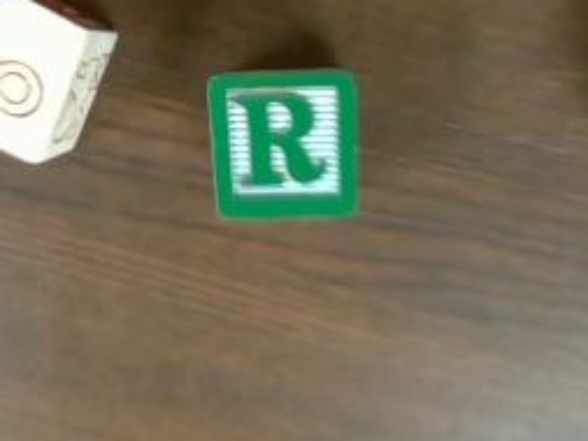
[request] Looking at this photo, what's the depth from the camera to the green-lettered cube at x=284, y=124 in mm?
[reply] 157 mm.
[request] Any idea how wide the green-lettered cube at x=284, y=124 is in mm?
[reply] 30 mm.
